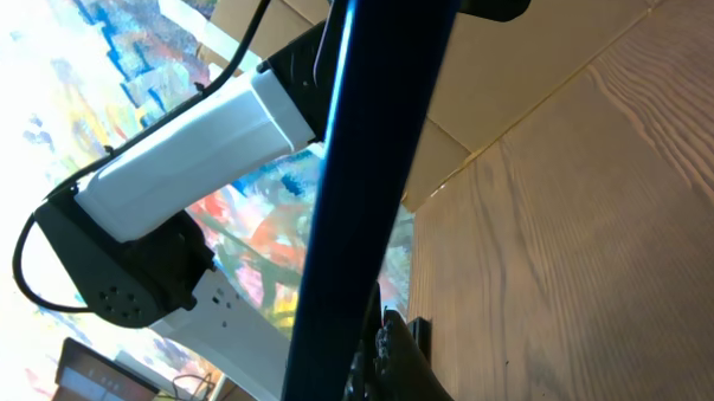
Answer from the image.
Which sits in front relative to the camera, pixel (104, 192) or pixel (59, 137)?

Pixel (104, 192)

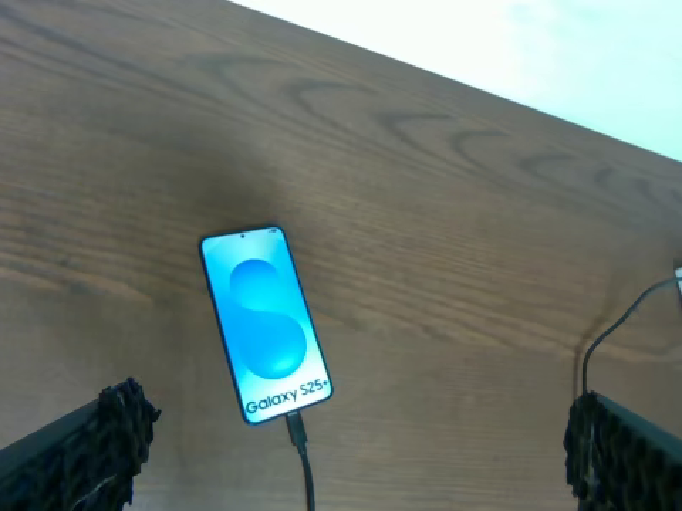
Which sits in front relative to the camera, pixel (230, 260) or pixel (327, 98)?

Pixel (230, 260)

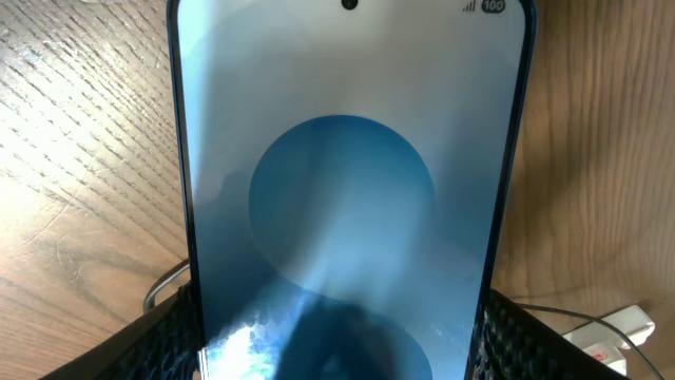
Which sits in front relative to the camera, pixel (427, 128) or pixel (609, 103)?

Pixel (427, 128)

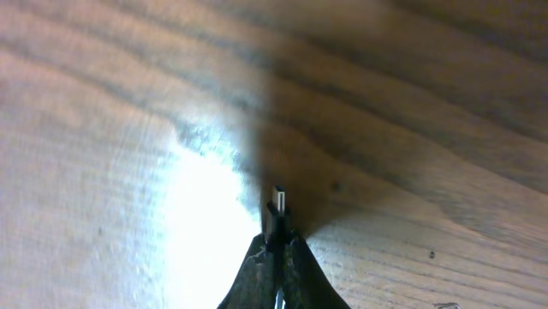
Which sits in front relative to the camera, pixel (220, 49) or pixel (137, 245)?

Pixel (220, 49)

